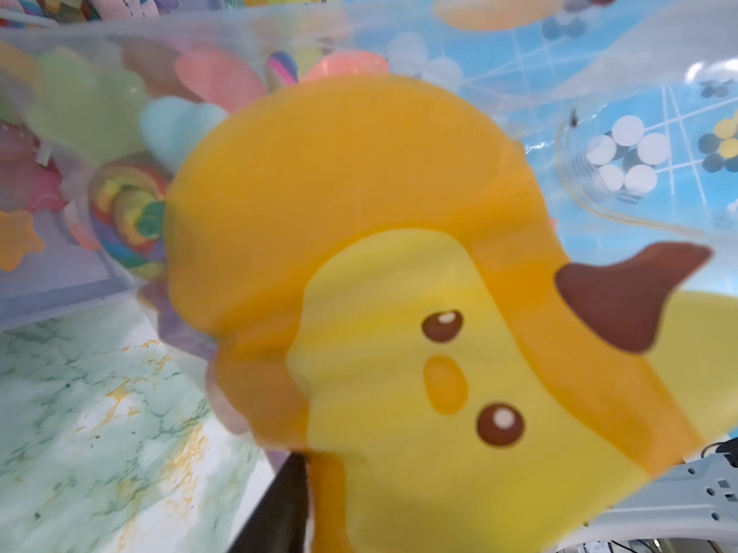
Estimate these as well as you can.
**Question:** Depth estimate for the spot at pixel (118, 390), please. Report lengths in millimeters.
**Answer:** Around 166 mm.

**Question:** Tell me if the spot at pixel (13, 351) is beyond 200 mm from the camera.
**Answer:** No

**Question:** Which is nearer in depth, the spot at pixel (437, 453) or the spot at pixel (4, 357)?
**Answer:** Should be the spot at pixel (437, 453).

